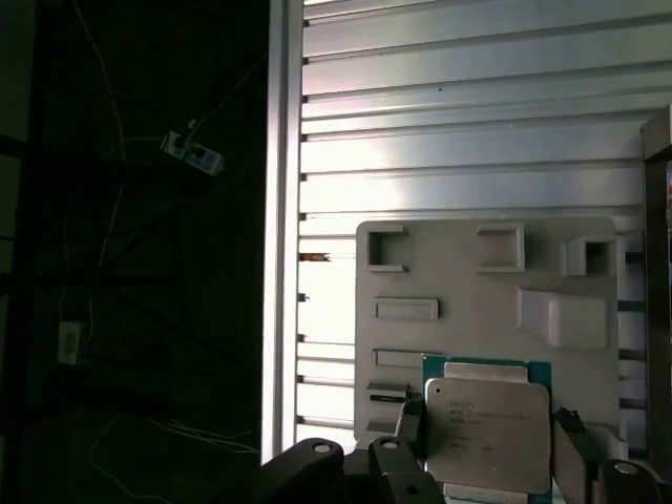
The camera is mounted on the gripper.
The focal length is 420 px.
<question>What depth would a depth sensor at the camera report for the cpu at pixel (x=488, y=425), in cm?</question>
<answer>15.8 cm</answer>
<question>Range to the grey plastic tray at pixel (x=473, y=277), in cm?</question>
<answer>34.9 cm</answer>
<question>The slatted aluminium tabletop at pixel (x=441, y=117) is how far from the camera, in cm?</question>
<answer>37.1 cm</answer>
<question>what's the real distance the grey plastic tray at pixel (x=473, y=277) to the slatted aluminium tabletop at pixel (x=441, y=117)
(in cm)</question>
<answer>14.6 cm</answer>
